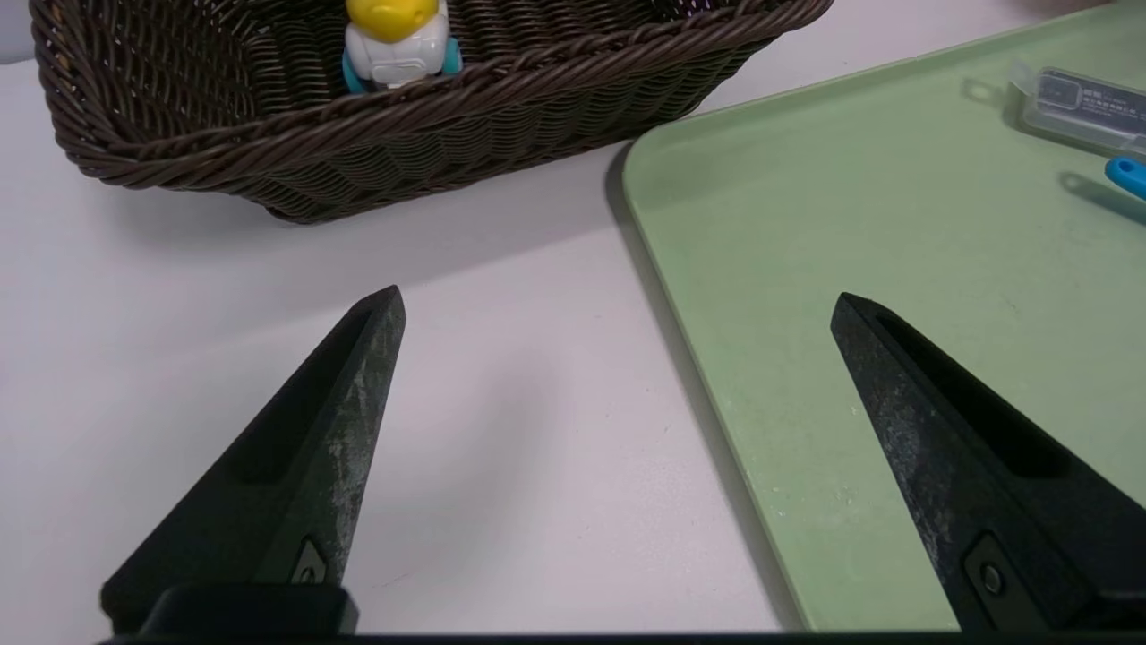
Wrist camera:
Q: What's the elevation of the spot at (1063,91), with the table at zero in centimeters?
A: 1.8
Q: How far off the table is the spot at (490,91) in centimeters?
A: 9.7
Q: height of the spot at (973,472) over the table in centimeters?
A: 17.5
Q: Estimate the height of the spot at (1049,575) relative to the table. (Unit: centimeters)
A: 18.3
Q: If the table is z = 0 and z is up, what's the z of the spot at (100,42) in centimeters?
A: 9.2
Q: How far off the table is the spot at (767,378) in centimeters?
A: 0.0
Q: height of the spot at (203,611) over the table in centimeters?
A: 19.3
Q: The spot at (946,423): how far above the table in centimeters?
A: 17.2
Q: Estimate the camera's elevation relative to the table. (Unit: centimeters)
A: 25.6
